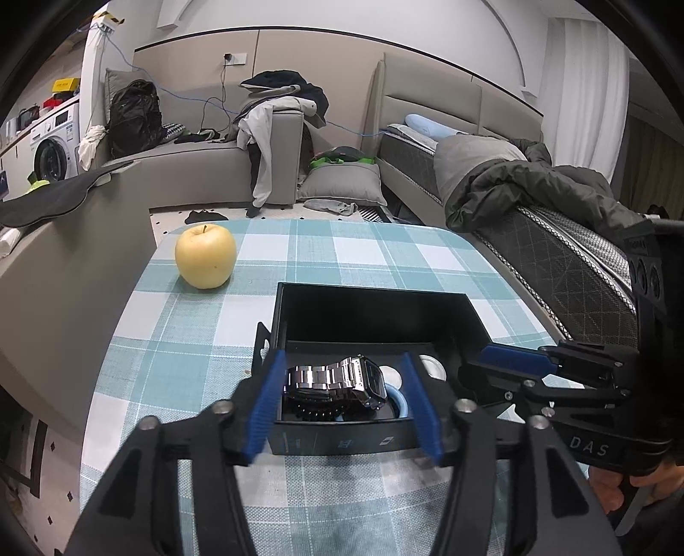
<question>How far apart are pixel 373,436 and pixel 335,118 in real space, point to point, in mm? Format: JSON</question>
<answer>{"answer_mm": 1933}</answer>
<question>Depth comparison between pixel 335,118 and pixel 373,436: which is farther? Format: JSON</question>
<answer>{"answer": "pixel 335,118"}</answer>
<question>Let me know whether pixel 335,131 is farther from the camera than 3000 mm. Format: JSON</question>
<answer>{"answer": false}</answer>
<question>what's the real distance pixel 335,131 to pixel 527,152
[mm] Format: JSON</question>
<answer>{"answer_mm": 1275}</answer>
